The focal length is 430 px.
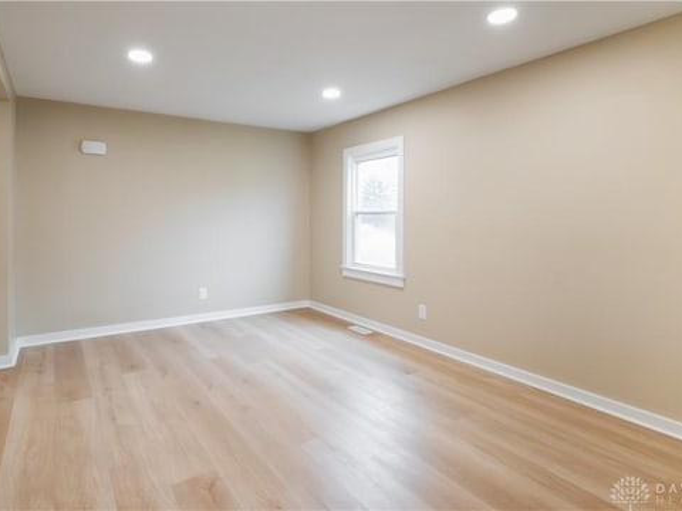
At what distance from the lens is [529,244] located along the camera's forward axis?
3334 millimetres

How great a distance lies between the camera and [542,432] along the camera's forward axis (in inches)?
103

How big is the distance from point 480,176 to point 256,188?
2.76 m

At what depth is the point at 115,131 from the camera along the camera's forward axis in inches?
168

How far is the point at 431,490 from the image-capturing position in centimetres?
201

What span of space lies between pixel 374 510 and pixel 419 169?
3071 mm

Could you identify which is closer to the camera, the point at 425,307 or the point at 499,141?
the point at 499,141

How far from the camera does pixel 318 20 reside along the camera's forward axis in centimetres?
251

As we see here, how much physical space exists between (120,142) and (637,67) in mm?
4357

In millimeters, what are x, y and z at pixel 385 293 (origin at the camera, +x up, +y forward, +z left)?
(-402, 4651, -463)

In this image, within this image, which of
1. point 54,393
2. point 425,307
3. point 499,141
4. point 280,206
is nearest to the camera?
point 54,393

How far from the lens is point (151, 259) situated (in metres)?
4.55

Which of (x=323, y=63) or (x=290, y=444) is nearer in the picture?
(x=290, y=444)

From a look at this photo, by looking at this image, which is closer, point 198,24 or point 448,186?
point 198,24

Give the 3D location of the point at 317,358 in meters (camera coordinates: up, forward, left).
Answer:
(-0.91, 3.79, 0.22)

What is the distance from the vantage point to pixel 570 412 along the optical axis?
289cm

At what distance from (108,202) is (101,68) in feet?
5.09

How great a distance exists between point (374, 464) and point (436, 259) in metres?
2.25

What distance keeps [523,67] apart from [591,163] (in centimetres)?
91

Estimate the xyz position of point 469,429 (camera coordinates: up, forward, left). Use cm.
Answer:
(-102, 260, -75)

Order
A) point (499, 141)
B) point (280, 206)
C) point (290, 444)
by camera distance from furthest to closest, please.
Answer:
point (280, 206), point (499, 141), point (290, 444)

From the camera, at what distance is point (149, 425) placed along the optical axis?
2.47 m

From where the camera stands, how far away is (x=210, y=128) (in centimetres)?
490
